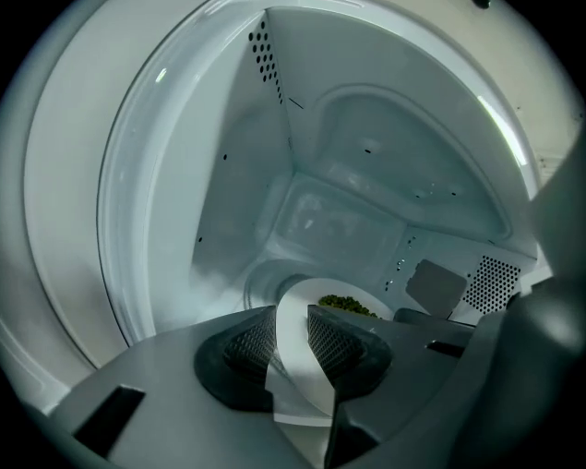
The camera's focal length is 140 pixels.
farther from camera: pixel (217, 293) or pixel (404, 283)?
pixel (404, 283)
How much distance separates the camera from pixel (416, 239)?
around 22.9 cm
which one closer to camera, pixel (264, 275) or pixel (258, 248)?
pixel (264, 275)
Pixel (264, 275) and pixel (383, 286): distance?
around 26.6 cm
